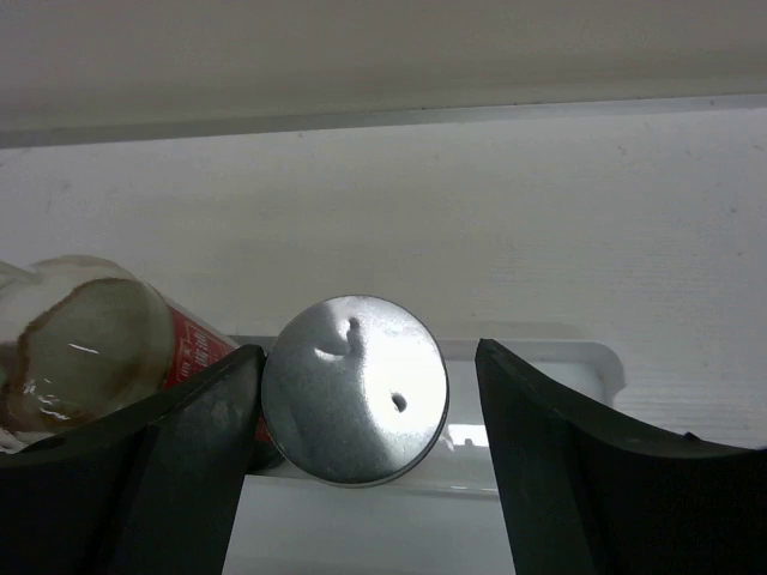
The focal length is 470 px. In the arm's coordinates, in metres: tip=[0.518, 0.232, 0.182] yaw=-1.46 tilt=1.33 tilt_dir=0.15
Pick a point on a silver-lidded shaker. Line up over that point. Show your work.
Silver-lidded shaker: pixel (348, 407)
Spot straight below the gripper: (369, 352)
Offset right in the picture ≈ -0.002 m
Offset up in the picture ≈ -0.022 m
Picture right, in the arm's axes = (cos(yaw), sin(yaw)) = (cos(-1.46), sin(-1.46)) = (0.111, -0.994)
Picture up, in the arm's axes = (-sin(yaw), cos(yaw)) = (0.994, 0.111)
Move = offset right × picture right + offset up × picture up = -0.002 × (0.111, -0.994) + (-0.022) × (0.994, 0.111) = (-0.022, 0.000) m
Target = tip + move = (0.518, 0.232) + (-0.022, 0.000) = (0.496, 0.232) m
Distance to move = √((-0.022)² + 0.000²) = 0.022 m
Lined up before moving (within 0.02 m)? 0.022 ≥ 0.02, so no
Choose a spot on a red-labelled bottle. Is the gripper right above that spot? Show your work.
Red-labelled bottle: pixel (192, 347)
Spot straight below the gripper: (369, 352)
Offset right in the picture ≈ -0.066 m
Offset up in the picture ≈ 0.008 m
Picture right, in the arm's axes = (cos(yaw), sin(yaw)) = (cos(-1.46), sin(-1.46)) = (0.111, -0.994)
Picture up, in the arm's axes = (-sin(yaw), cos(yaw)) = (0.994, 0.111)
Move = offset right × picture right + offset up × picture up = -0.066 × (0.111, -0.994) + 0.008 × (0.994, 0.111) = (0.001, 0.066) m
Target = tip + move = (0.518, 0.232) + (0.001, 0.066) = (0.519, 0.298) m
Distance to move = √(0.001² + 0.066²) = 0.066 m
Lined up (within 0.02 m)? 0.066 ≥ 0.02, so no
